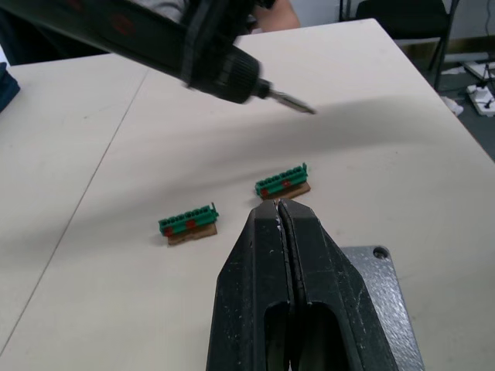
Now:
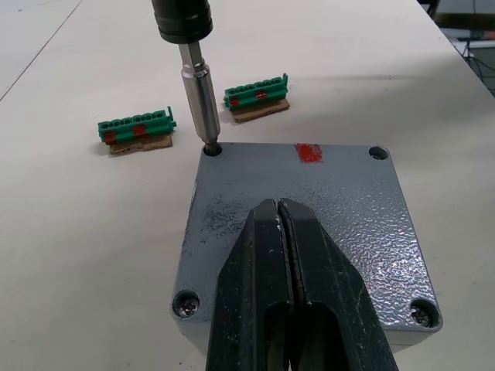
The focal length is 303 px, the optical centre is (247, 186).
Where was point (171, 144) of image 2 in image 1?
[216, 232]
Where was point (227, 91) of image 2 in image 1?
[257, 183]
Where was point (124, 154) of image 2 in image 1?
[180, 244]
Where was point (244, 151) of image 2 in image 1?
hidden
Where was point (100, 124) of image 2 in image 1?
[160, 222]
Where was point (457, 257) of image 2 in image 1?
[463, 325]
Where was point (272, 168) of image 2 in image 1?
hidden
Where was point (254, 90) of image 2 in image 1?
[279, 180]
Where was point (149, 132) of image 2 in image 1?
[198, 225]
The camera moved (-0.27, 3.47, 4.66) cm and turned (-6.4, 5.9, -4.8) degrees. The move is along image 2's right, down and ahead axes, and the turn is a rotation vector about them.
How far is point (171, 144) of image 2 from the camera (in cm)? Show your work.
Same point in image 1: (216, 232)
Lens distortion: small
With the camera's turn undone = (216, 232) rotated by (6.4, -5.9, 4.8) degrees = (182, 194)
Disparity in y = 194 - 144 = 50 px
Pixels from centre = 194 - 186 = 8 px
Depth = (focal length * move down - pixels from centre * move ahead) / disparity = (303 * 3.47 - 8 * 4.66) / 50 = (1051.41 - 37.28) / 50 = 1014.13 / 50 = 20.3 cm
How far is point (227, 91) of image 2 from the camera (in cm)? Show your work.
Same point in image 1: (257, 183)
Lens distortion: small
With the camera's turn undone = (257, 183) rotated by (6.4, -5.9, 4.8) degrees = (227, 148)
Disparity in y = 148 - 91 = 57 px
Pixels from centre = 148 - 186 = -38 px
Depth = (focal length * move down - pixels from centre * move ahead) / disparity = (303 * 3.47 - (-38) * 4.66) / 57 = (1051.41 - (-177.08)) / 57 = 1228.49 / 57 = 21.6 cm
